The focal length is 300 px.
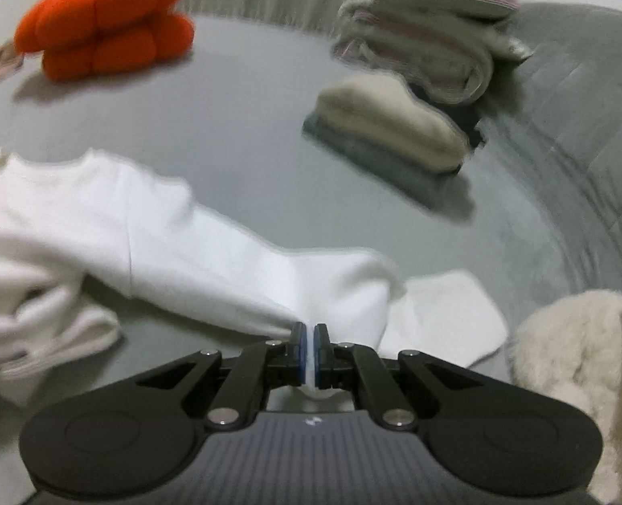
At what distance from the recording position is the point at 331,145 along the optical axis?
1.131ft

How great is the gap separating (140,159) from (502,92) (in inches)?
38.22

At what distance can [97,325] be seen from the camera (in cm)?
13.7

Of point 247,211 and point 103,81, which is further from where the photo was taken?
point 103,81

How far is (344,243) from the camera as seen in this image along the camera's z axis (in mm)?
247

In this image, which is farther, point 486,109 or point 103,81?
point 486,109

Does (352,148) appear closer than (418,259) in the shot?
No

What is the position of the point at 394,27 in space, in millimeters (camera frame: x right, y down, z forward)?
(241, -657, 665)

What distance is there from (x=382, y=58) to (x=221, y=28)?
61.0 cm

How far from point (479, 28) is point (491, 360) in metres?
0.91

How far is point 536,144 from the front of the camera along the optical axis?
20.77 inches

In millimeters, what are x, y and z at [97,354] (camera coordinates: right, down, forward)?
(-125, 59, 135)

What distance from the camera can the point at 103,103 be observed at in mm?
316

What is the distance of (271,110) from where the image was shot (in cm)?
39.1

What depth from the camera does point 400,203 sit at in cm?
31.1

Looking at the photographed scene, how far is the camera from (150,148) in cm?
26.9

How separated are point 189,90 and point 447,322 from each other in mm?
458

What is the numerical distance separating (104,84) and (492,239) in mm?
635

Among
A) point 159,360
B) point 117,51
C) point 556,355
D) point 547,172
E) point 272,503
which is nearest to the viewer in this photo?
point 272,503

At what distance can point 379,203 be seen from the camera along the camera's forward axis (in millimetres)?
300

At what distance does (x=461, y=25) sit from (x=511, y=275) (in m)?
0.78

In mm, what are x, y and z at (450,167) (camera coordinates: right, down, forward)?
(148, -91, 284)

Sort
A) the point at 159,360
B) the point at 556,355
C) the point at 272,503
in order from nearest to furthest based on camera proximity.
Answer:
the point at 272,503, the point at 159,360, the point at 556,355
